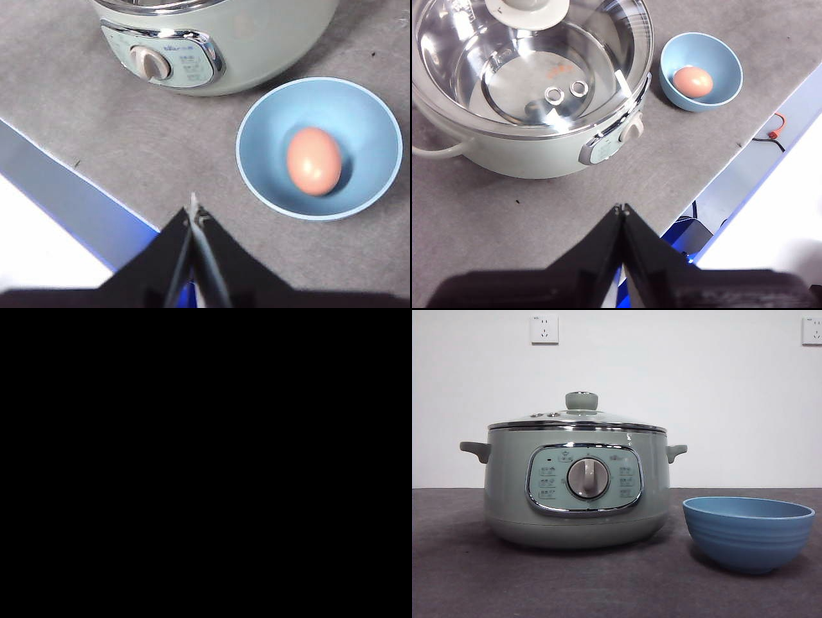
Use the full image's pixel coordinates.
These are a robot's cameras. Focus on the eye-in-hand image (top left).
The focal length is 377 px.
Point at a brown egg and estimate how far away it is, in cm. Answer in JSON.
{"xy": [314, 161], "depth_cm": 30.2}
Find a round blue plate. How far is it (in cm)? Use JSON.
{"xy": [376, 114], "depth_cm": 29.5}
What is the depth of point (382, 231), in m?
0.300
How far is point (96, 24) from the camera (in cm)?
51.7
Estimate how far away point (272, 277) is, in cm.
8.5
